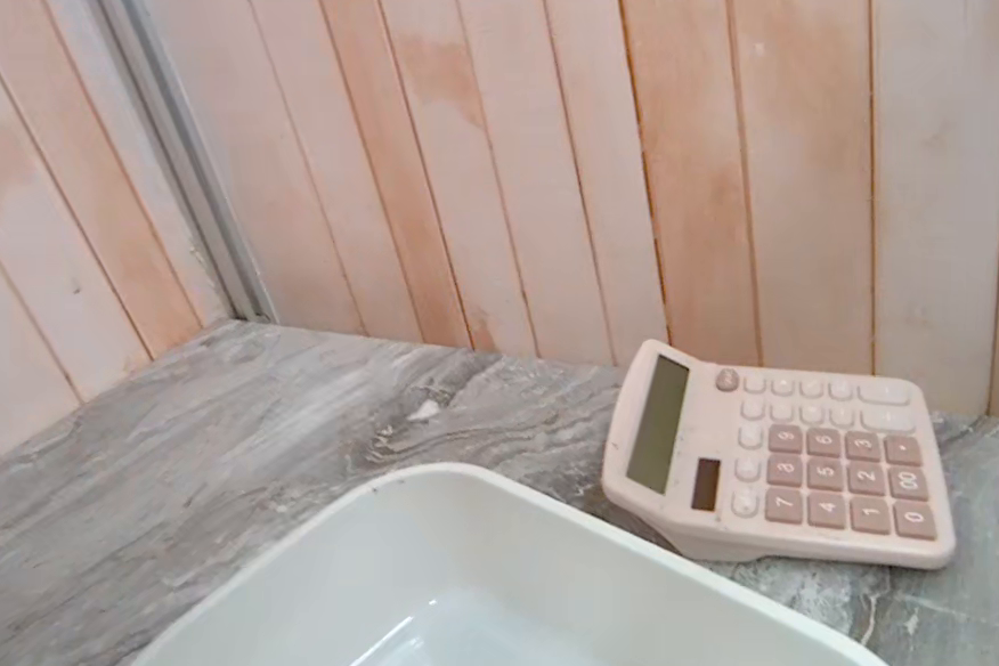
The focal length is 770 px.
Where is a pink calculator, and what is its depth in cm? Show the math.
Pixel: (764, 461)
Edges: (606, 438), (948, 493)
Apparent span = √((948 − 606)² + (493 − 438)²) = 346 px
Physical span ≈ 14.7 cm
Depth = focal length × physical span ÷ apparent span = 770 × 14.7 ÷ 346 = 32.7 cm
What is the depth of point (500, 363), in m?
0.52
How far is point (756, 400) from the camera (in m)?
0.38
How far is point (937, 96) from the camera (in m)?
0.38
